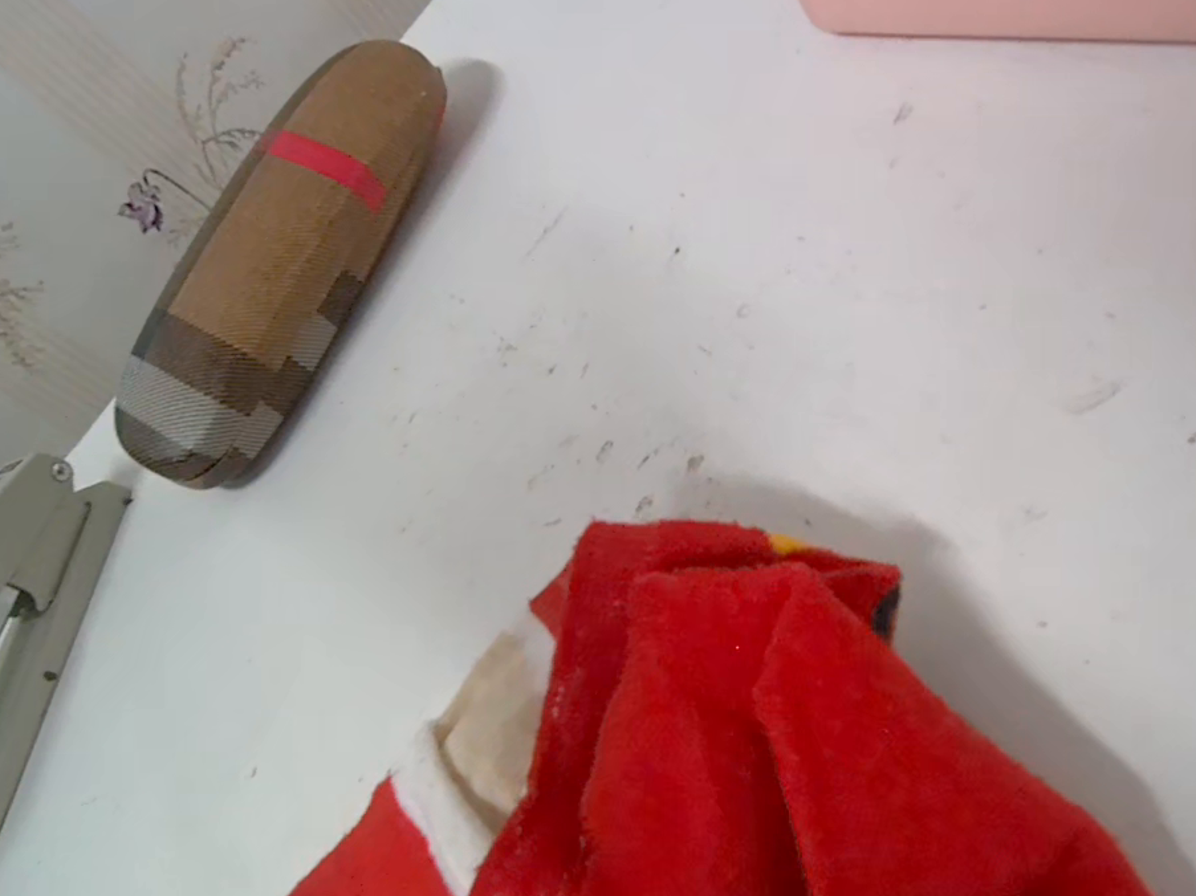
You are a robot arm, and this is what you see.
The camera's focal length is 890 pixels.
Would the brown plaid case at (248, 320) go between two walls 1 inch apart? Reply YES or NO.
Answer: NO.
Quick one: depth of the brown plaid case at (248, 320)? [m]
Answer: 0.278
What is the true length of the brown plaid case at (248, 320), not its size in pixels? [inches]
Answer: 6.1
